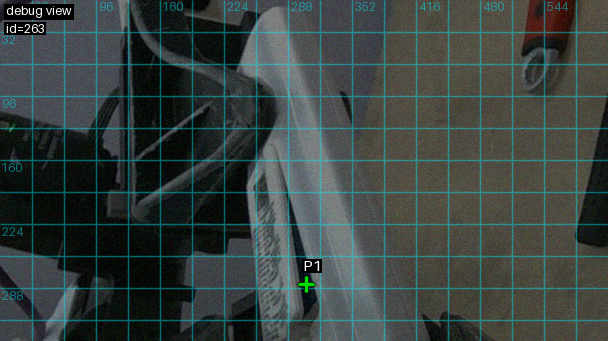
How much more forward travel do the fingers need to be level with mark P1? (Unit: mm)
11 millimeters

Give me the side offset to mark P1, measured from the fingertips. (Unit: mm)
Left by 6 millimeters

